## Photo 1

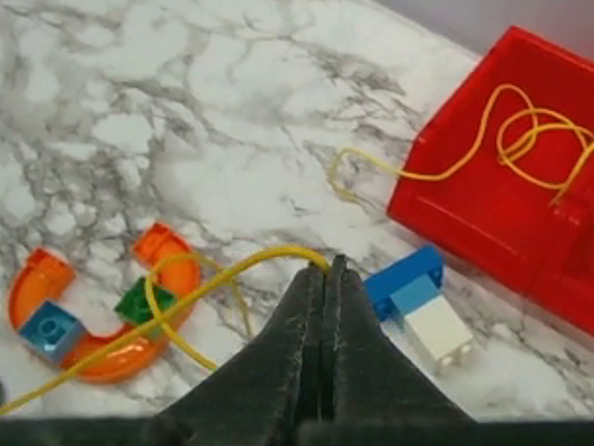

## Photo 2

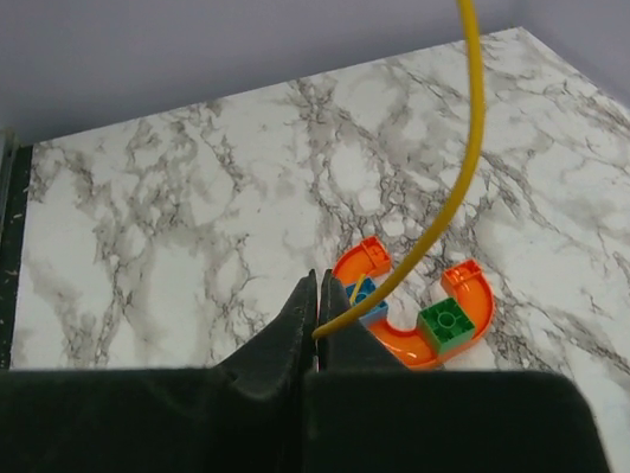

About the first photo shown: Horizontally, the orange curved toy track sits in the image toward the left.
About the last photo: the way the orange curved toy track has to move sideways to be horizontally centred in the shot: left.
